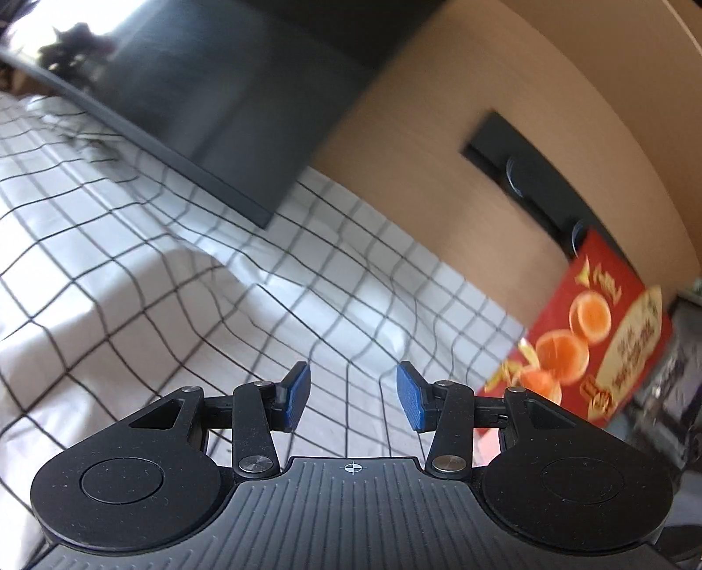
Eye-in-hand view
The spot at pixel 91,194 is at a depth of 8.3 in.
The estimated depth of the red printed carton at pixel 588,338 from the camera is 15.1 in.
From the viewpoint, the cardboard box at pixel 567,350 is farther than the spot at pixel 460,390 by approximately 11.7 in.
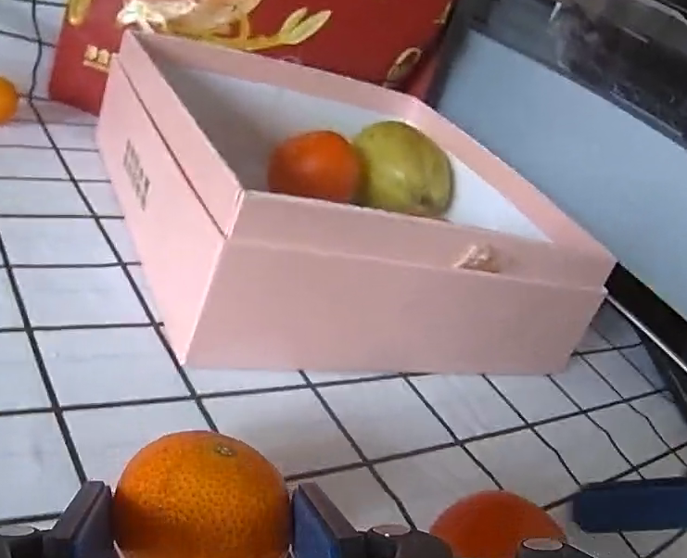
The mandarin at pixel 199,514 is at a depth of 5.0 in.
The estimated depth of the pink box at pixel 380,297 from the camera is 10.0 in.
From the viewpoint, the spot at pixel 333,60 is farther than the spot at pixel 10,374 by approximately 9.0 in.
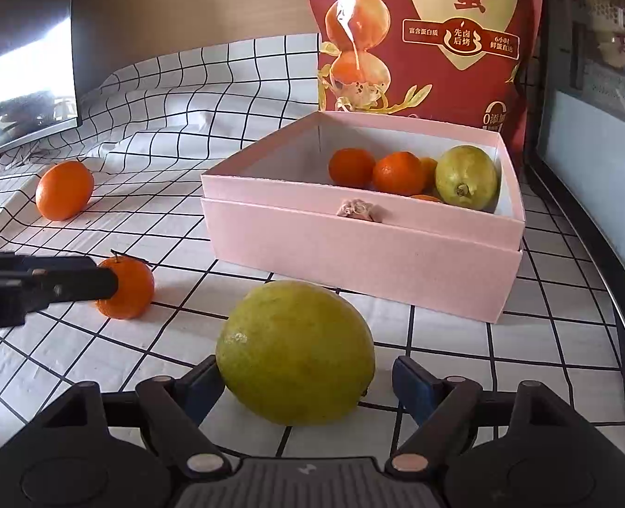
The pink box at pixel 350,254 is at a depth of 7.9 in.
The estimated depth of the spot at pixel 472,355 from the camera is 6.6 in.
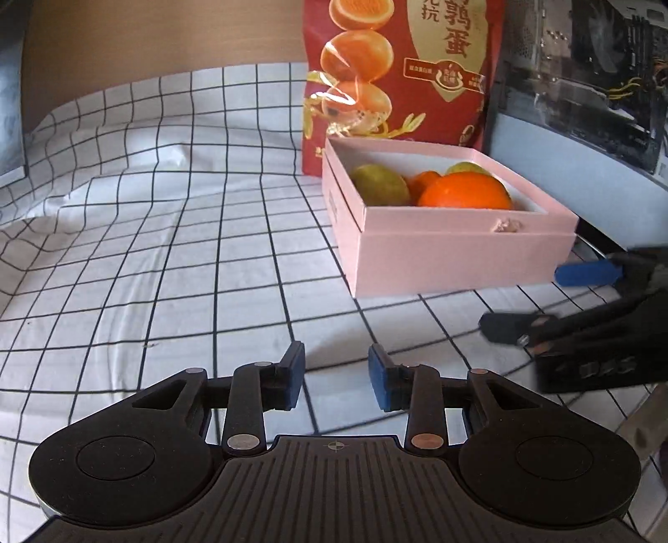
The red bag at pixel 397,75 is at a depth of 12.4 in.
The estimated depth of the big orange at pixel 464,194 from the camera is 8.1 in.
